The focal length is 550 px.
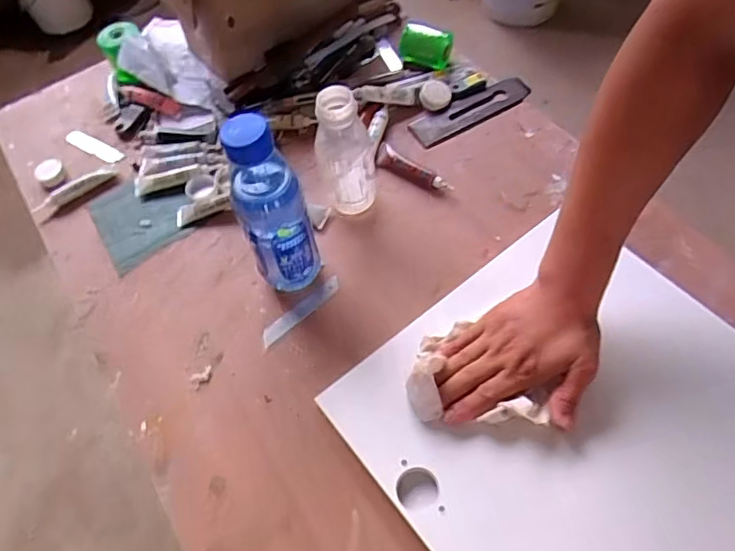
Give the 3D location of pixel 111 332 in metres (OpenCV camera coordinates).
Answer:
(-0.266, 0.059, 0.572)

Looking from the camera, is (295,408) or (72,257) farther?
(72,257)

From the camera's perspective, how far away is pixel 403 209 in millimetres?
633

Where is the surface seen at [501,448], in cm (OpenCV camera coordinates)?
(11.2, 14.6, 46.4)

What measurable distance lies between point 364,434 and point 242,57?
0.575m

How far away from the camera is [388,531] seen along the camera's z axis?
453mm

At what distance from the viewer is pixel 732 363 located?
471 millimetres

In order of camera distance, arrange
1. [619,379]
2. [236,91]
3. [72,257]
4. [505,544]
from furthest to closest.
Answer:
[236,91]
[72,257]
[619,379]
[505,544]

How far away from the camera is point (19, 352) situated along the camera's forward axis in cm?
138.1

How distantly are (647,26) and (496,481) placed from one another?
1.181 ft

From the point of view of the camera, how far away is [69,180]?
2.222 ft

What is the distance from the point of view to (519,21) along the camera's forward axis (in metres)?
2.310

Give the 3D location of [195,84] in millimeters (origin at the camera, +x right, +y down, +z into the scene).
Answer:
(-244, -271, 781)

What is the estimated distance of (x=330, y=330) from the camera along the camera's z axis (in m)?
0.550

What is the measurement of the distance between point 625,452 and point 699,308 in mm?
156

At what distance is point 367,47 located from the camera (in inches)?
31.66

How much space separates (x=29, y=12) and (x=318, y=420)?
2619mm

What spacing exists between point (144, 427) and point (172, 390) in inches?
1.57

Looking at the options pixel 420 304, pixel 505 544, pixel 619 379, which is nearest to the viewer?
pixel 505 544

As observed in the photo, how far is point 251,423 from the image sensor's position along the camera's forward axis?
50.8 centimetres

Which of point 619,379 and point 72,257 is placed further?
point 72,257

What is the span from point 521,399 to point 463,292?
0.126 metres

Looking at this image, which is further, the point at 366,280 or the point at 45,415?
the point at 45,415
